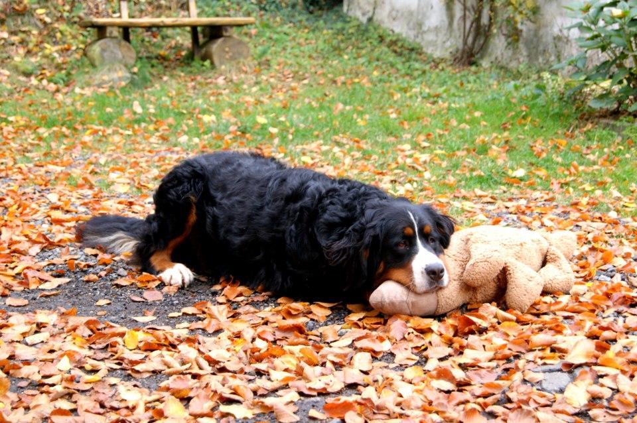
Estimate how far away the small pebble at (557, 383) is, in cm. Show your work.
Endpoints: (540, 381), (571, 381)
Actual size ≈ 14.1 cm
Size in the image = 571 − 540 = 31 px
Focal length ≈ 670 px
Depth = focal length × actual size ÷ size in the image = 670 × 14.1 ÷ 31 = 304.7 cm
